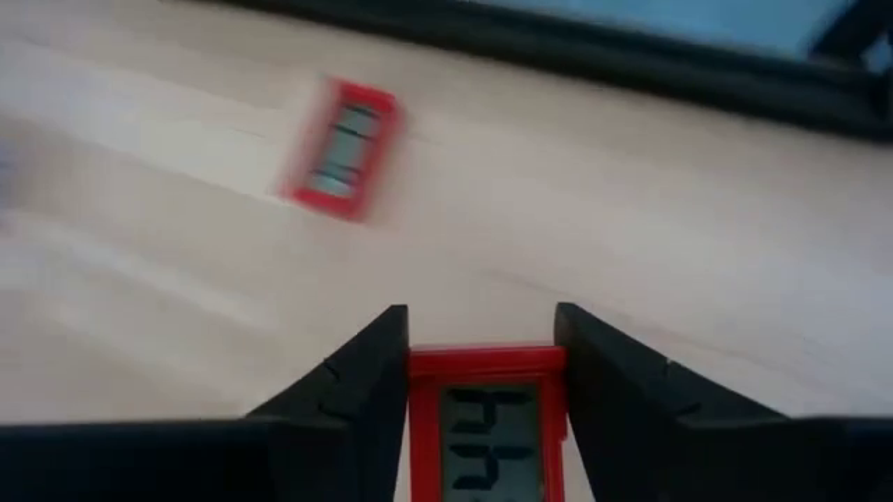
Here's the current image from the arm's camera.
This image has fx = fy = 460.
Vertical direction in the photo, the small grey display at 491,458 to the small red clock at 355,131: up.
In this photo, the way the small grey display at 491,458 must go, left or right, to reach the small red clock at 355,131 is left.
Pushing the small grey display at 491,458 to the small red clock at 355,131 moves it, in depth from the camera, farther
